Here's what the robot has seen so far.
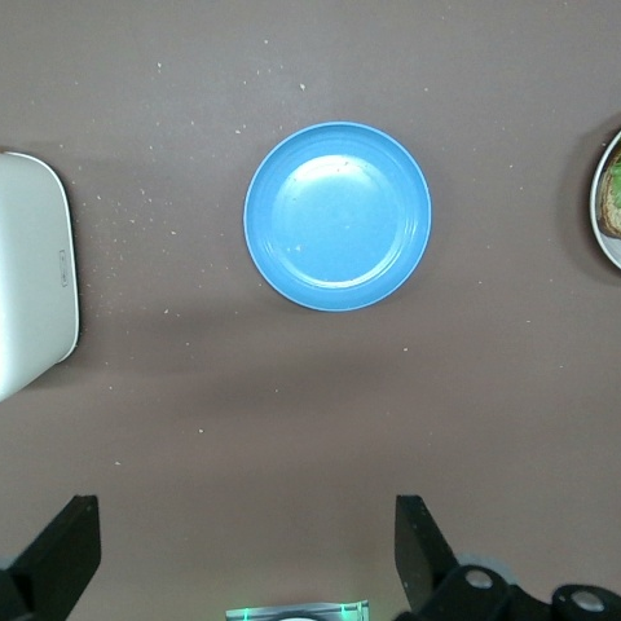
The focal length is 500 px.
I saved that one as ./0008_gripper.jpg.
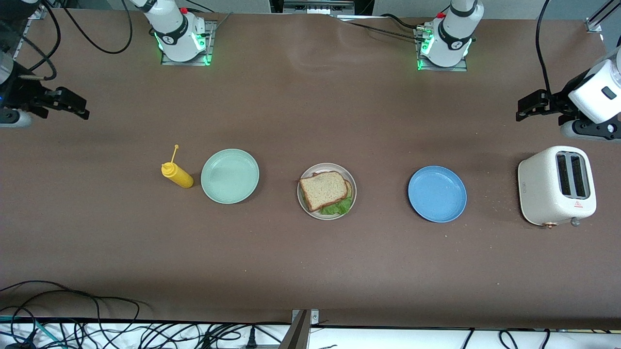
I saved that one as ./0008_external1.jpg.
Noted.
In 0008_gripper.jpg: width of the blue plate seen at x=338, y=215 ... 200 mm
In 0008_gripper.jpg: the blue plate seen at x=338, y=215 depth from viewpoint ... 548 mm
